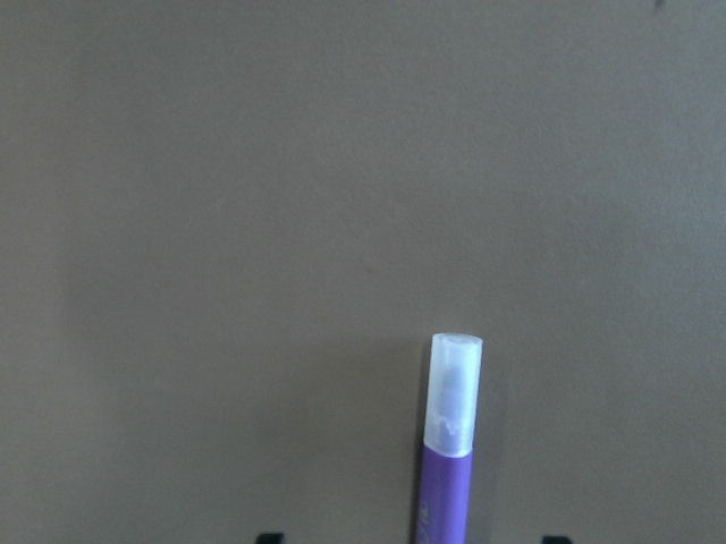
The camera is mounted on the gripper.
point (653,149) z distance from camera: 17 centimeters
sensor-to-point (247,95) distance: 16 centimeters
straight-line distance point (14,65) to point (354,393): 15 centimeters
depth reading for point (579,261): 17 centimeters
viewer distance to point (354,393): 17 centimeters
camera-to-point (515,269) distance: 17 centimeters
point (598,358) depth from viewpoint: 17 centimeters
